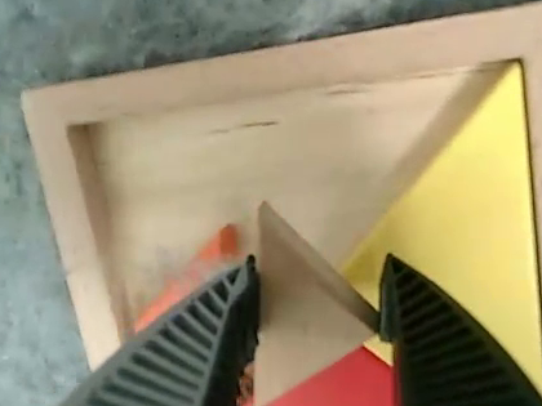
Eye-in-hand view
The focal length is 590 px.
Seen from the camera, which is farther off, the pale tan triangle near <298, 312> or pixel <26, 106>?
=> Pixel <26, 106> is deeper.
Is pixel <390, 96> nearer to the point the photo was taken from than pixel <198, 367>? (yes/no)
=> No.
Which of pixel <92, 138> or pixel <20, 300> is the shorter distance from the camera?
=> Should be pixel <92, 138>.
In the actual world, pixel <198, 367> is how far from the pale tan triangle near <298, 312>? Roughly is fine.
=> Just about 0.03 meters.
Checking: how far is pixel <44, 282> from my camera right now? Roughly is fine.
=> Depth: 0.16 meters.
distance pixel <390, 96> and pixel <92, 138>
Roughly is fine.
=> Roughly 0.07 meters.
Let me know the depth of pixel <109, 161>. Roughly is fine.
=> Close to 0.15 meters.
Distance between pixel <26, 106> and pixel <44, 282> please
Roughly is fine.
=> Approximately 0.05 meters.
